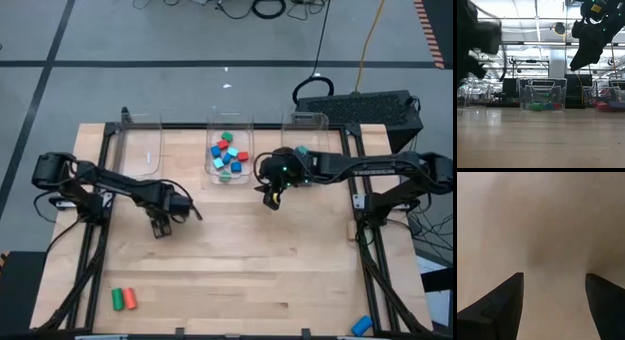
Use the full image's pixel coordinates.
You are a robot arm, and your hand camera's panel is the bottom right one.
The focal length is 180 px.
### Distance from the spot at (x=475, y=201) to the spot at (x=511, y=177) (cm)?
2.5 cm

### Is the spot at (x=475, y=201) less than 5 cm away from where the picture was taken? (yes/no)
no

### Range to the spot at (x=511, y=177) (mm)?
89 mm

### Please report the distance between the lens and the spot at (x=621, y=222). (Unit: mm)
89 mm

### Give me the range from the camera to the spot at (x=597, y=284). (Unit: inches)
3.5 in

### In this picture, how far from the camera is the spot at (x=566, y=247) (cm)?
10.1 cm

